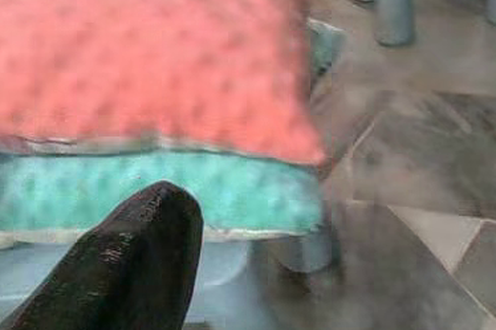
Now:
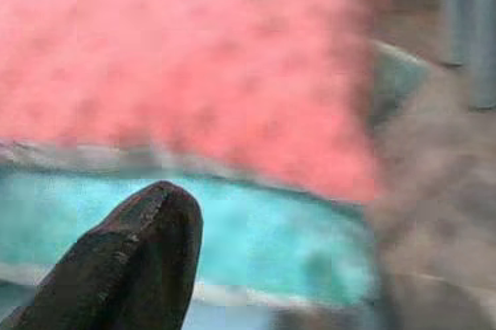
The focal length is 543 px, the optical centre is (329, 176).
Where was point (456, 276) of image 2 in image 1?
[382, 199]
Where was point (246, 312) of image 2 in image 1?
[229, 245]
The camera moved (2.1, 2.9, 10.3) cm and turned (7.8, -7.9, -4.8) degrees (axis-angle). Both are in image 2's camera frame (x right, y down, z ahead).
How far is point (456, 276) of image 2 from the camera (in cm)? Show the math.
In image 1: (382, 199)
Lens distortion: small
With the camera's turn undone = (382, 199) rotated by (-7.8, 7.9, 4.8) degrees = (455, 283)
Shift in y = 283 - 276 = 7 px, too small to triangulate
Depth ~ 73.8 cm
